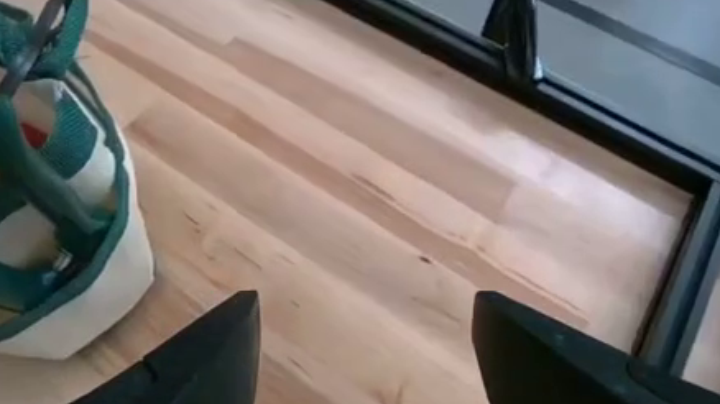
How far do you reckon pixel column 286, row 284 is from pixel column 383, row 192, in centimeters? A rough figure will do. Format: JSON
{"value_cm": 9}
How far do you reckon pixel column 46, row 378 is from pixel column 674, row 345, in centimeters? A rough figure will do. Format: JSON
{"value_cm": 33}
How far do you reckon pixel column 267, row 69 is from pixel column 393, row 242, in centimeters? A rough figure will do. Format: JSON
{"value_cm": 16}
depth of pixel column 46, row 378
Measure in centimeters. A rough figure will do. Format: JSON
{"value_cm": 26}
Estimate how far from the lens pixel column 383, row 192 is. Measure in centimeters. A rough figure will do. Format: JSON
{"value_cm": 34}
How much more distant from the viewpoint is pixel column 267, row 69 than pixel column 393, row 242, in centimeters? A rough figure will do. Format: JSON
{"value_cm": 6}
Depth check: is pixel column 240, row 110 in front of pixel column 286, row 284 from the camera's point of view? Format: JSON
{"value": false}
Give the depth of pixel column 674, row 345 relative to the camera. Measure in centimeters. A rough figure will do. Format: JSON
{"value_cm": 29}
